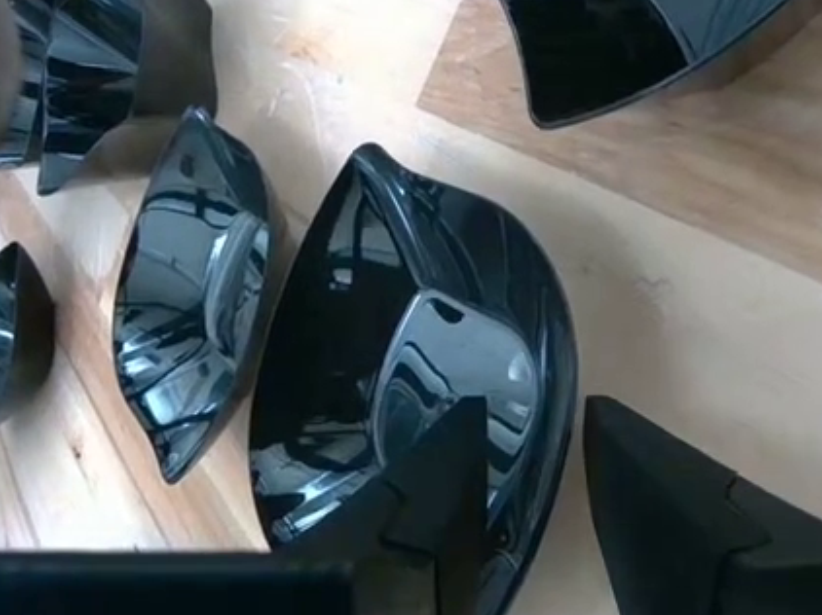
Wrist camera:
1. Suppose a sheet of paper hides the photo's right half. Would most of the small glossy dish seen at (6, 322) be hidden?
No
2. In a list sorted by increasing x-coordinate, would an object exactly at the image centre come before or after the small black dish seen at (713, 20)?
Before
